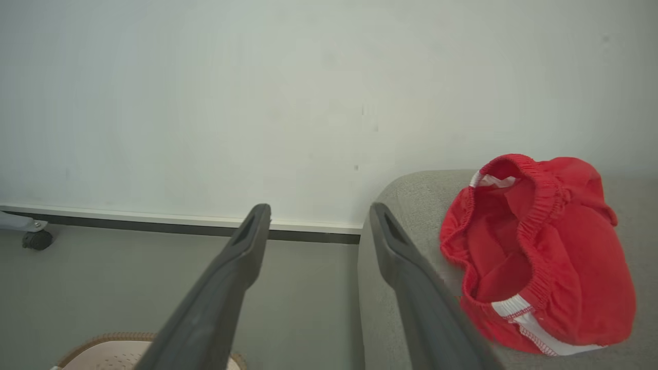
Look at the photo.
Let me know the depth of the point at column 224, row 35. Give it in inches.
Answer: 16.7
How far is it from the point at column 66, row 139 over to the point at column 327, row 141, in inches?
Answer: 24.4
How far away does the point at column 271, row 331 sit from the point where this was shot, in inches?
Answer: 20.7
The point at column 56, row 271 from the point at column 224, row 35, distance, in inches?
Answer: 28.4
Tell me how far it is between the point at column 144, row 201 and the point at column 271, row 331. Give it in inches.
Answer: 19.1
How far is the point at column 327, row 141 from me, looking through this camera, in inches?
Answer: 20.8
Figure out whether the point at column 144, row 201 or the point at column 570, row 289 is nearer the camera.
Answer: point at column 570, row 289
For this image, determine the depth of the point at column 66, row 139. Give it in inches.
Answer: 21.9
